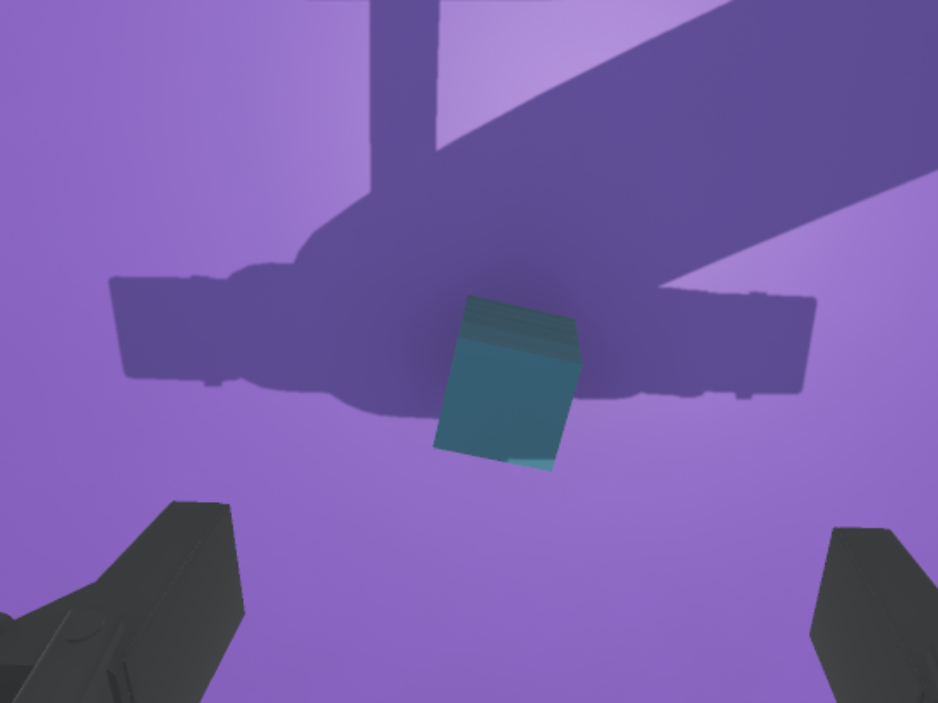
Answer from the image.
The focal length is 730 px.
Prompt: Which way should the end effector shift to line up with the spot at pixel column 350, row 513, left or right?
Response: Left, I think.

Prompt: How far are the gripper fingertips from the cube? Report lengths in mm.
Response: Estimated at 57 millimeters.

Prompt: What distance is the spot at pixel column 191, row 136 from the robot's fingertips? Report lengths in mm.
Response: Around 135 millimeters, I'd say.

